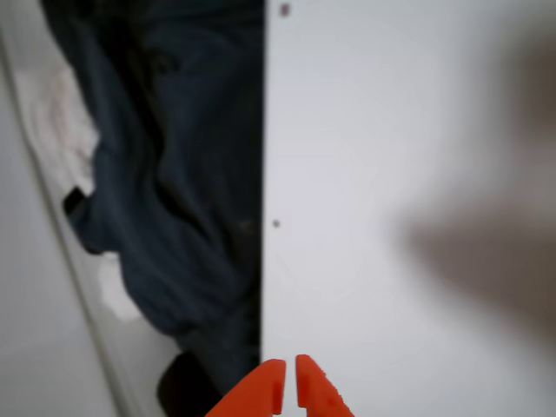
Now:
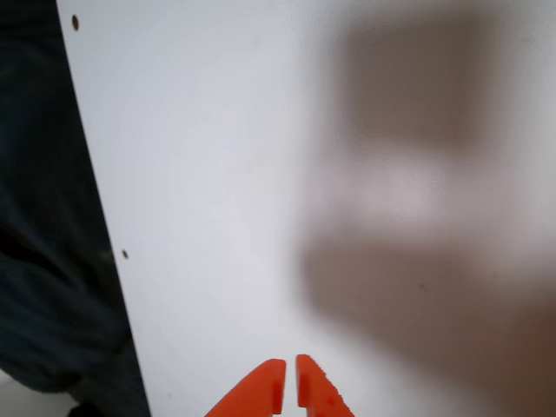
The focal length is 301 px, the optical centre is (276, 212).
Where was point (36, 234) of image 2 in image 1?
[194, 197]
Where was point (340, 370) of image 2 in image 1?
[515, 367]
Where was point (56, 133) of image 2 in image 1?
[226, 114]
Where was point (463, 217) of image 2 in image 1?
out of view
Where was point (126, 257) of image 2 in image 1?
[276, 226]
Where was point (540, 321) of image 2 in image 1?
out of view
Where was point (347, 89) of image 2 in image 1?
out of view
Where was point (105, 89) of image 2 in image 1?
[302, 73]
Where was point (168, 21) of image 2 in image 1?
[395, 7]
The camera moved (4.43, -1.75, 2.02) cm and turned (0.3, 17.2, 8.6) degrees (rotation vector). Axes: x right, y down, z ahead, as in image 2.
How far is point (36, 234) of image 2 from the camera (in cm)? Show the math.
Match in image 1: (194, 197)
Lens distortion: small
Without the rotation = (194, 197) rotated by (-0.3, -17.2, -8.6) degrees = (84, 218)
Disparity in x = 84 - 36 = 48 px
Pixels from centre = 84 - 276 = -192 px
Depth = (focal length * move right - pixels from centre * move ahead) / disparity = (301 * 4.43 - (-192) * 2.02) / 48 = (1333.43 - (-387.84)) / 48 = 1721.27 / 48 = 35.9 cm
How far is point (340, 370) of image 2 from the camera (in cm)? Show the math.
Match in image 1: (515, 367)
Lens distortion: small
Without the rotation = (515, 367) rotated by (-0.3, -17.2, -8.6) degrees = (410, 318)
Disparity in x = 410 - 340 = 70 px
Pixels from centre = 410 - 276 = 134 px
Depth = (focal length * move right - pixels from centre * move ahead) / disparity = (301 * 4.43 - 134 * 2.02) / 70 = (1333.43 - 270.68) / 70 = 1062.75 / 70 = 15.2 cm
